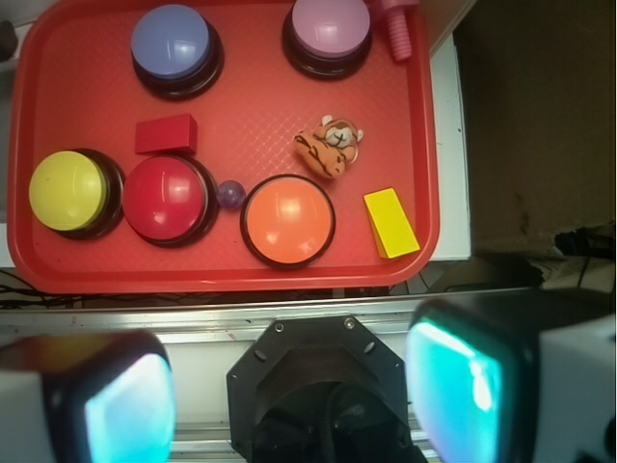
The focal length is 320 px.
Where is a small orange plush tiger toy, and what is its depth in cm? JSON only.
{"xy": [330, 147], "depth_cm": 27.7}
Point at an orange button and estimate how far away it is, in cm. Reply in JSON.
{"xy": [286, 218], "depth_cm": 27.1}
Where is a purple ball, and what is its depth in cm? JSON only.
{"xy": [230, 195], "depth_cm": 28.2}
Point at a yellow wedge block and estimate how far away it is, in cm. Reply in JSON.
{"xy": [390, 223], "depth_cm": 28.7}
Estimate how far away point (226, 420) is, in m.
0.289
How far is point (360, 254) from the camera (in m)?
0.302
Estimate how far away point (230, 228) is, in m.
0.300
